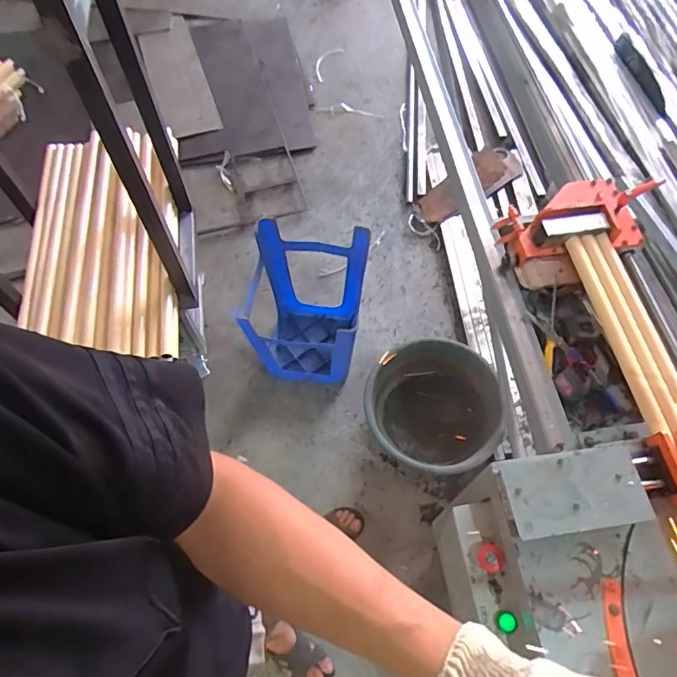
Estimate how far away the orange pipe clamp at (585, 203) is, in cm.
101.2
